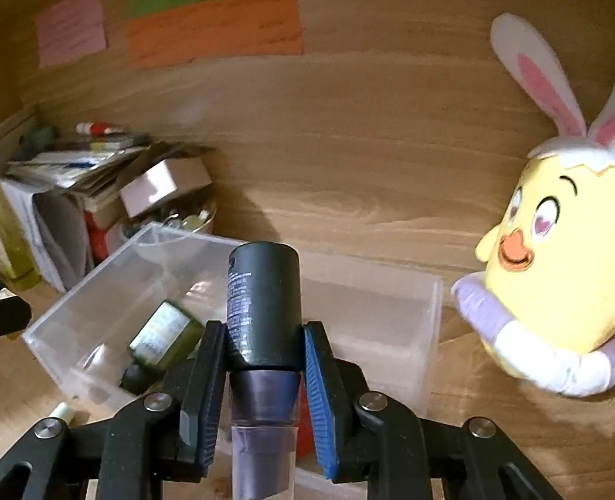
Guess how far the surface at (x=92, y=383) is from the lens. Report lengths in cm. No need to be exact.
approx. 17 cm
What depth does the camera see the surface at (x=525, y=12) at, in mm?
approx. 209 mm
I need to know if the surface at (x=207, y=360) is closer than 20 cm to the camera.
yep
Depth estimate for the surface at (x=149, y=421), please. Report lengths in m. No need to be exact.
approx. 0.07 m
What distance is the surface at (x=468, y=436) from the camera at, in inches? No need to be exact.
approx. 3 in
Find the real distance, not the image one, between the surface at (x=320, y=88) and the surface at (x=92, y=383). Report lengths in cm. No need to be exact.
approx. 30 cm
